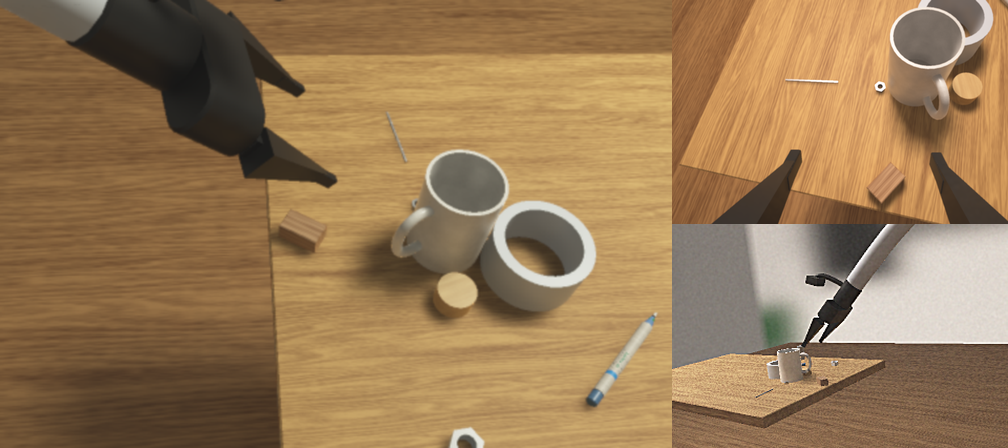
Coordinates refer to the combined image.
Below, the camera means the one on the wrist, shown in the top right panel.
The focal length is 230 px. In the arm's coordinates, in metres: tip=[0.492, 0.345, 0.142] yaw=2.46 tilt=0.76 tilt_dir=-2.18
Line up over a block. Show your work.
Block: pixel (886, 182)
Going straight down, the gripper lands at: (872, 173)
Offset right in the image ≈ 0.017 m
Offset up in the image ≈ -0.012 m
Image right, in the arm's axes = (cos(yaw), sin(yaw)) = (cos(2.46), sin(2.46)) = (-0.777, 0.630)
Image up, in the arm's axes = (-sin(yaw), cos(yaw)) = (-0.630, -0.777)
Move = offset right * image right + offset up * image up = 0.017 * (-0.777, 0.630) + (-0.012) * (-0.630, -0.777) = (-0.006, 0.020) m
Target = tip + move = (0.492, 0.345) + (-0.006, 0.020) = (0.486, 0.365) m
Length of the move = sqrt((-0.006)^2 + 0.020^2) = 0.021 m
Lined up to begin with (within 0.02 m)? 0.021 >= 0.02, so no
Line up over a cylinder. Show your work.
Cylinder: pixel (965, 88)
Going straight down, the gripper lands at: (872, 173)
Offset right in the image ≈ 0.119 m
Offset up in the image ≈ 0.106 m
Image right, in the arm's axes = (cos(yaw), sin(yaw)) = (cos(2.46), sin(2.46)) = (-0.777, 0.630)
Image up, in the arm's axes = (-sin(yaw), cos(yaw)) = (-0.630, -0.777)
Move = offset right * image right + offset up * image up = 0.119 * (-0.777, 0.630) + 0.106 * (-0.630, -0.777) = (-0.159, -0.007) m
Target = tip + move = (0.492, 0.345) + (-0.159, -0.007) = (0.333, 0.338) m
Length of the move = sqrt((-0.159)^2 + (-0.007)^2) = 0.159 m
Lined up to begin with (within 0.02 m)? 0.159 >= 0.02, so no
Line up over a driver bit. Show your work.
Driver bit: pixel (811, 81)
Going straight down, the gripper lands at: (872, 173)
Offset right in the image ≈ -0.087 m
Offset up in the image ≈ 0.126 m
Image right, in the arm's axes = (cos(yaw), sin(yaw)) = (cos(2.46), sin(2.46)) = (-0.777, 0.630)
Image up, in the arm's axes = (-sin(yaw), cos(yaw)) = (-0.630, -0.777)
Move = offset right * image right + offset up * image up = -0.087 * (-0.777, 0.630) + 0.126 * (-0.630, -0.777) = (-0.012, -0.153) m
Target = tip + move = (0.492, 0.345) + (-0.012, -0.153) = (0.480, 0.192) m
Length of the move = sqrt((-0.012)^2 + (-0.153)^2) = 0.153 m
Lined up to begin with (within 0.02 m)? 0.153 >= 0.02, so no
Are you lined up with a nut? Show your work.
Nut: pixel (879, 84)
Going straight down, the gripper lands at: (872, 173)
Offset right in the image ≈ 0.010 m
Offset up in the image ≈ 0.120 m
Image right, in the arm's axes = (cos(yaw), sin(yaw)) = (cos(2.46), sin(2.46)) = (-0.777, 0.630)
Image up, in the arm's axes = (-sin(yaw), cos(yaw)) = (-0.630, -0.777)
Move = offset right * image right + offset up * image up = 0.010 * (-0.777, 0.630) + 0.120 * (-0.630, -0.777) = (-0.083, -0.087) m
Target = tip + move = (0.492, 0.345) + (-0.083, -0.087) = (0.409, 0.258) m
Length of the move = sqrt((-0.083)^2 + (-0.087)^2) = 0.120 m
Lined up (within 0.02 m)? 0.120 >= 0.02, so no
